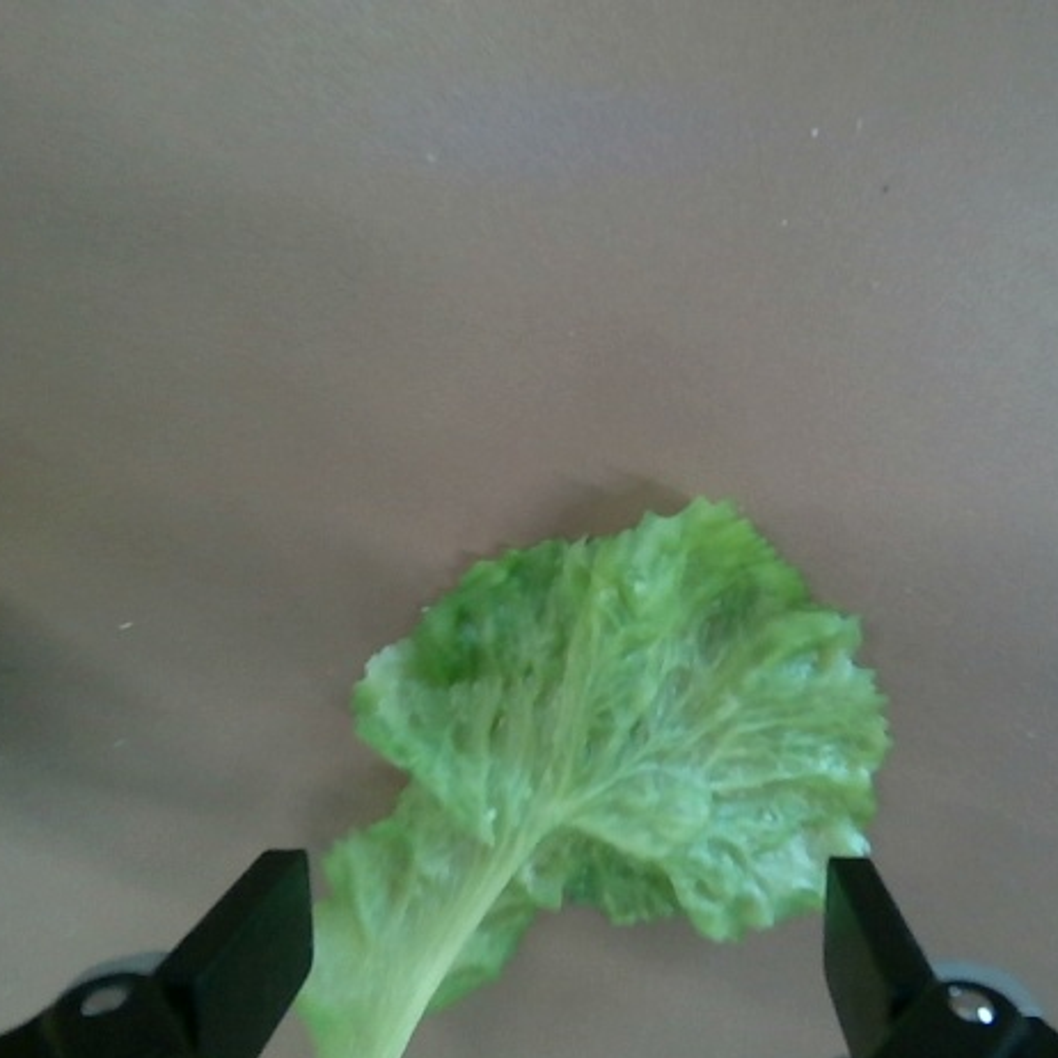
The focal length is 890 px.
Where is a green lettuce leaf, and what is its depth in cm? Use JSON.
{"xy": [635, 727], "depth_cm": 19.9}
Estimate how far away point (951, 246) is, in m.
0.187
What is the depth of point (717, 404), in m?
0.198
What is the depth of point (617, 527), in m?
0.207
